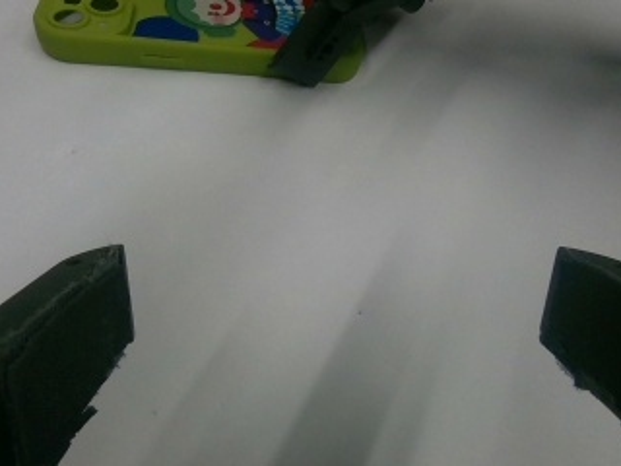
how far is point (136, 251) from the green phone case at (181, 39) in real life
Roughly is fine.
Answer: 4 inches
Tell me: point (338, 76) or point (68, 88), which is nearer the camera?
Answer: point (68, 88)
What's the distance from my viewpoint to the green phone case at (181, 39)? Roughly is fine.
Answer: 7 inches
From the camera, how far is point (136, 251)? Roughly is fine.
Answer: 6 inches
